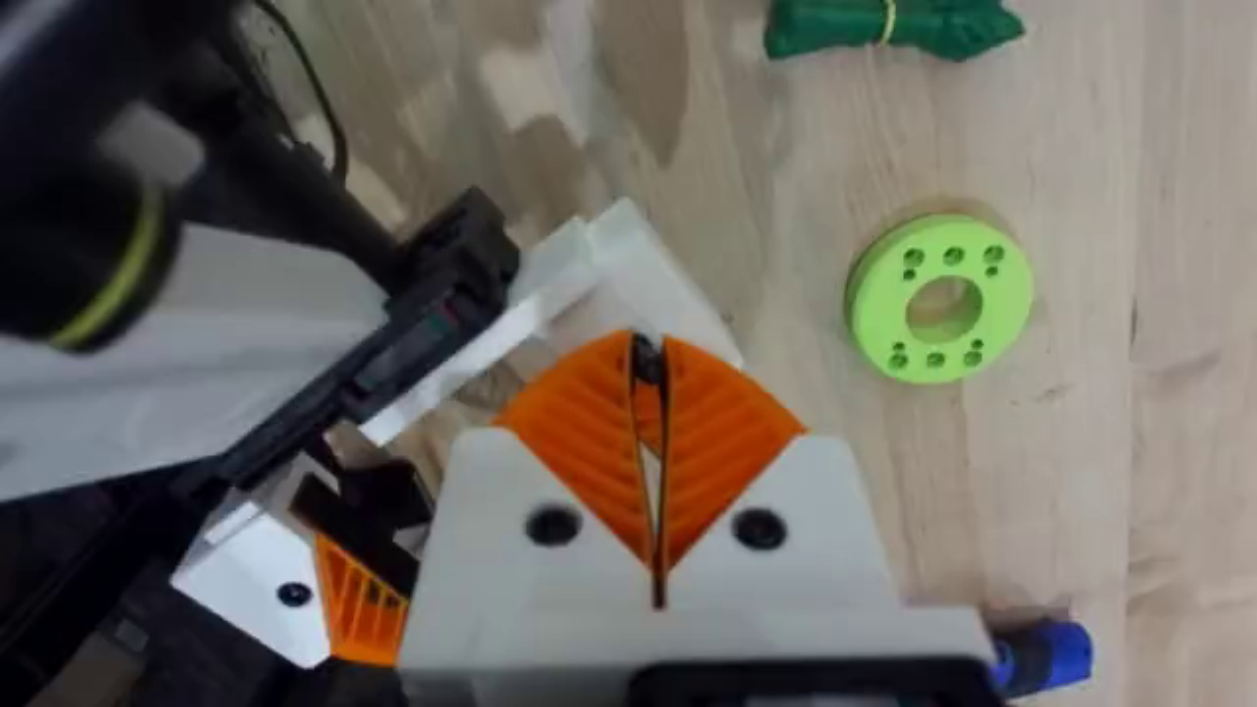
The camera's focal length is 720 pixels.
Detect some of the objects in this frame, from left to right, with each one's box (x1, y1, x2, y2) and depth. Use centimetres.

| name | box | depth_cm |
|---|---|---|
| lime green plastic ring | [847, 214, 1033, 383] | 35.5 |
| blue cylindrical object | [992, 619, 1092, 697] | 45.8 |

